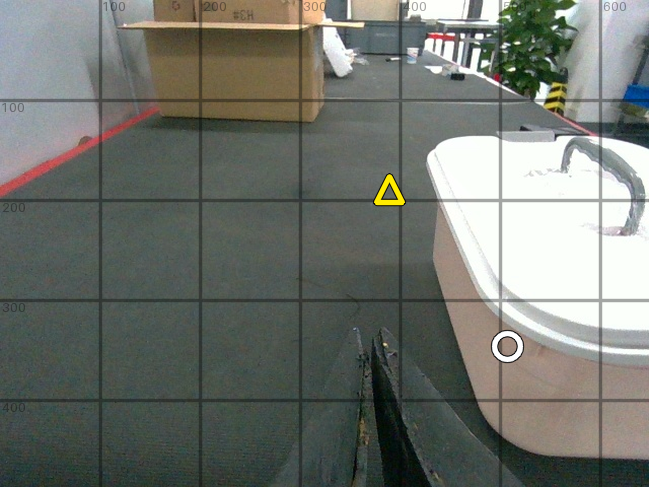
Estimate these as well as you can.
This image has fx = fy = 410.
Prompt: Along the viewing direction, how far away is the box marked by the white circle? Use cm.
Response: 27 cm

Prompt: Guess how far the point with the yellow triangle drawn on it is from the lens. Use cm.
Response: 76 cm

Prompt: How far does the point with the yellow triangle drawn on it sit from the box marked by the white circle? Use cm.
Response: 53 cm

